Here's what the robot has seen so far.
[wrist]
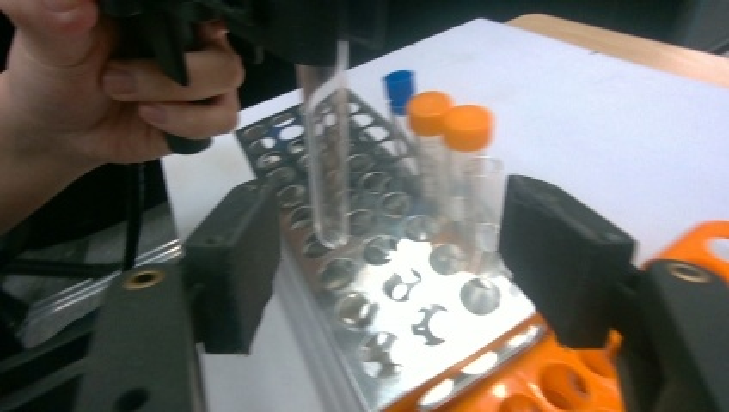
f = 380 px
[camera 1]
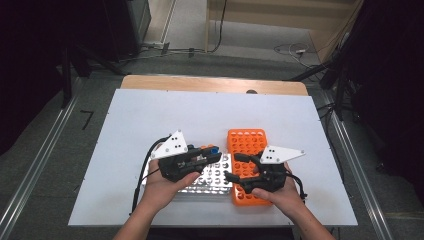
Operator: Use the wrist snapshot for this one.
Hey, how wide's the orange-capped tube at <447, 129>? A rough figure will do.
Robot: 2cm
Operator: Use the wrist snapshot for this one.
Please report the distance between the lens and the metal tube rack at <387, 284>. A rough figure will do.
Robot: 17cm
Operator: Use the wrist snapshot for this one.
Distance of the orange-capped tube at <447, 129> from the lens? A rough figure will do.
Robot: 16cm
